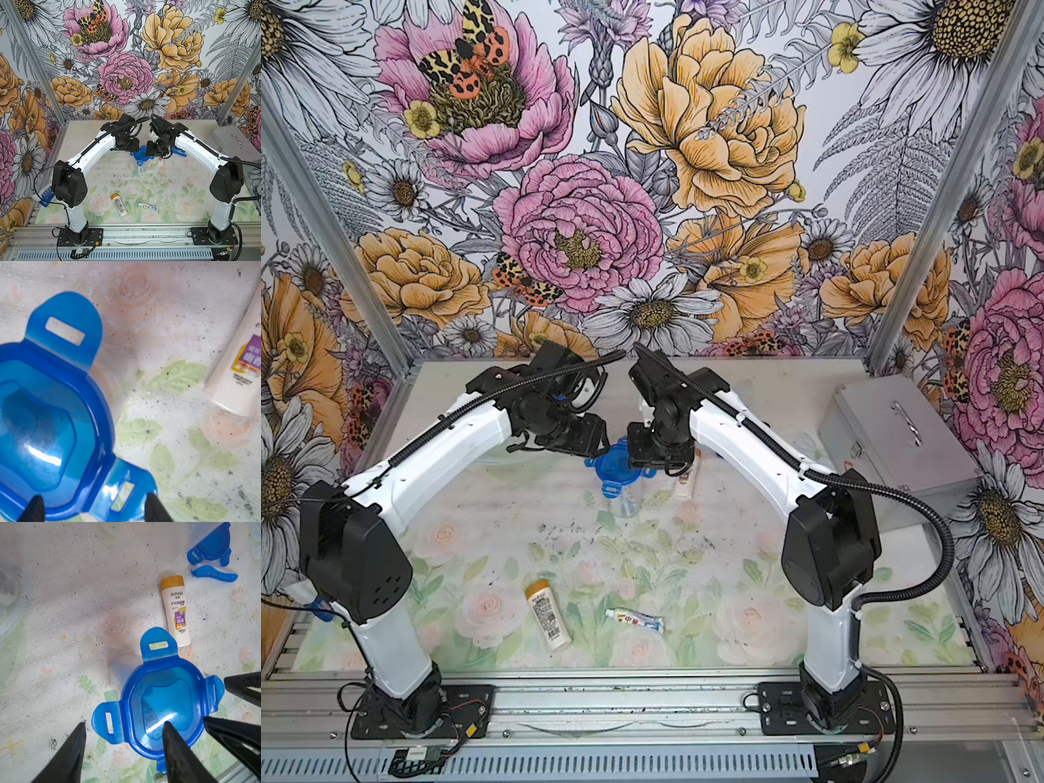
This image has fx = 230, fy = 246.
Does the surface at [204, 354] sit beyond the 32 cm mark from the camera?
No
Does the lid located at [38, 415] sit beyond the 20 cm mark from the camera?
No
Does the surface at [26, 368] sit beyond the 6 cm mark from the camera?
Yes
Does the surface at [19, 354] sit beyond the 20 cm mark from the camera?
No
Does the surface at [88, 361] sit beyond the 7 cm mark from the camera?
Yes
